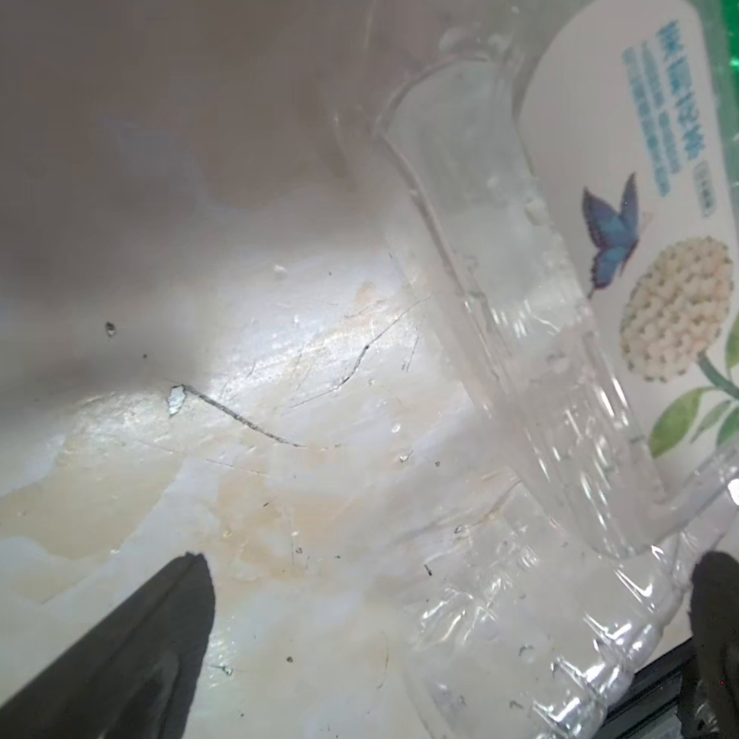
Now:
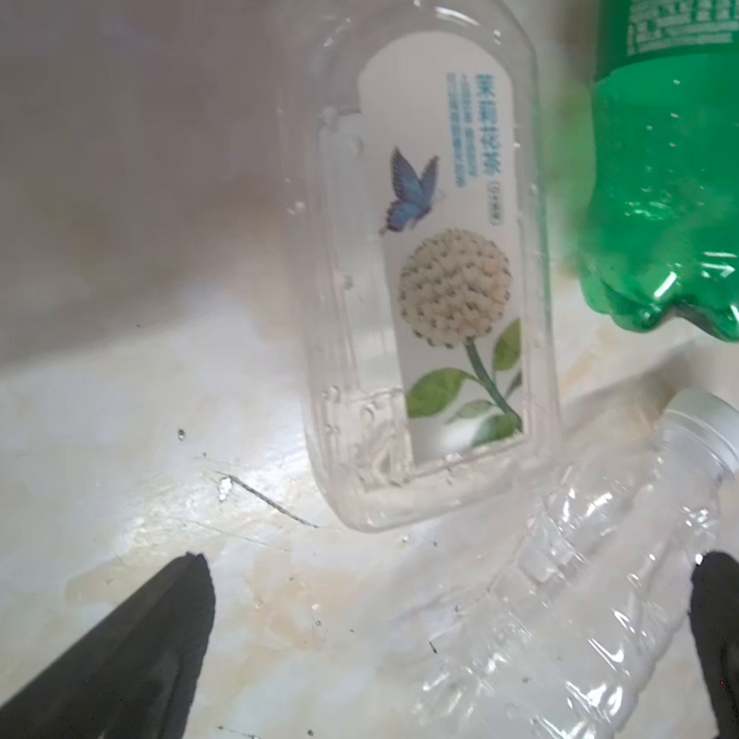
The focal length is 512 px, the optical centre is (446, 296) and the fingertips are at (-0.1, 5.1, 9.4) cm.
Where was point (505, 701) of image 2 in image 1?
[521, 641]
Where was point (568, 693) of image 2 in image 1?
[593, 634]
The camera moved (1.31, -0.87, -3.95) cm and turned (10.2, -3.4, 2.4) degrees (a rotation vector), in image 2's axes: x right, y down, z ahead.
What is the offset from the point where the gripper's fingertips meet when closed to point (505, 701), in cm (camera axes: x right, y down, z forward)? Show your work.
Same point in image 1: (521, 641)
Lens distortion: small
With the camera's turn undone = (521, 641) rotated by (-10.2, 3.4, -2.4) degrees = (586, 794)
Parallax in y = 794 - 701 = 93 px
Pixels from centre = 794 - 296 = 498 px
Depth = (focal length · move down - pixels from centre · move ahead) / parallax = (512 · (-0.87) - 498 · (-3.95)) / 93 = (-445.44 - (-1967.1)) / 93 = 1521.66 / 93 = 16.4 cm
Right of the camera ≈ 1.9 cm
Down from the camera ≈ 12.2 cm
From the fingertips = (right, down, depth) - fingertips = (1.9, 12.2, 16.4) - (-0.1, 5.1, 9.4) = (2.0, 7.1, 7.0) cm
Between the fingers? no
